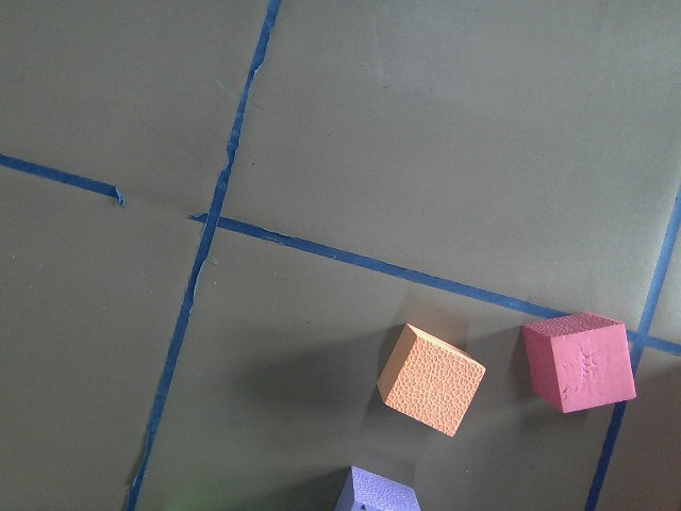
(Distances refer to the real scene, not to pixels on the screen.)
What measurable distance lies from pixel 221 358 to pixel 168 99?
0.233m

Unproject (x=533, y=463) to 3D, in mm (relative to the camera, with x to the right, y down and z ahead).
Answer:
(176, 191, 447)

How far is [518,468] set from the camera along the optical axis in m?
0.446

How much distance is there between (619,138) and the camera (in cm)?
44.2

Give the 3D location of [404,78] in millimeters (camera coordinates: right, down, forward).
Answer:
(57, -156, 437)

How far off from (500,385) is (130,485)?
345 millimetres

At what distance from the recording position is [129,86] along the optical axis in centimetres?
43.0

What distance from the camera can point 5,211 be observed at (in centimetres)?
43.1

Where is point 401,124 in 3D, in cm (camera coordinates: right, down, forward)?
(5.4, -11.6, 43.8)

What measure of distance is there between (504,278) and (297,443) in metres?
0.239

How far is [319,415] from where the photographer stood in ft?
1.449

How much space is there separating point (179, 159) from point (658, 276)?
443 mm

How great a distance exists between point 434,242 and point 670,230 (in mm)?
216

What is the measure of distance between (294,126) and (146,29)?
154 mm

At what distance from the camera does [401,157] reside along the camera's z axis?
1.441 feet

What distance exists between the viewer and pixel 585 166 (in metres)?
0.442

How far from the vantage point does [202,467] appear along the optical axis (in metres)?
0.440

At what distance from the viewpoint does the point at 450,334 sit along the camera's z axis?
443 mm
